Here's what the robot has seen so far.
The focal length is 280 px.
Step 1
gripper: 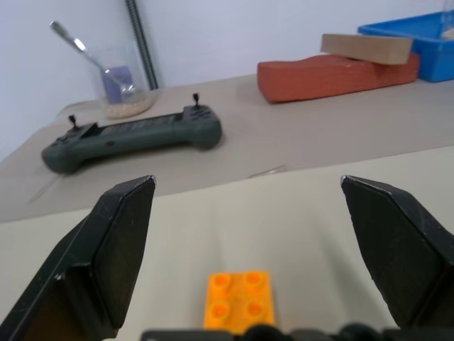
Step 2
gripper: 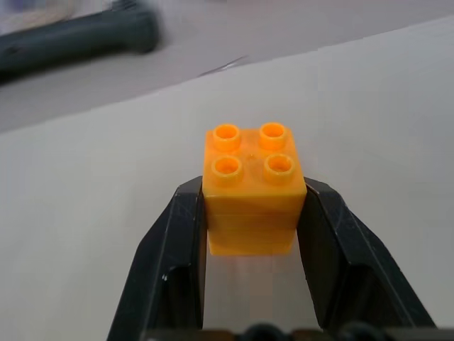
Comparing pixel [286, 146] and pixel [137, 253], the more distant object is pixel [286, 146].
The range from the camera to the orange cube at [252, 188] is 80 mm.
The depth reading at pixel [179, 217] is 69 mm.
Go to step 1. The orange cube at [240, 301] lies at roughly 134 mm from the camera.
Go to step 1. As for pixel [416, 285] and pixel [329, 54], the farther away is pixel [329, 54].
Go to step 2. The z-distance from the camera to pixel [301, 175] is 83 mm.
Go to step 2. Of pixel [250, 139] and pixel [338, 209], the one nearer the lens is pixel [338, 209].
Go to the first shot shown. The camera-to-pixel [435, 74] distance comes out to 408 mm.
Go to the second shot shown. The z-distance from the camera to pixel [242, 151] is 92 mm.
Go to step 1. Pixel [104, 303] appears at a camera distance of 64 mm.
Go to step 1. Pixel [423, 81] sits 430 mm from the camera.
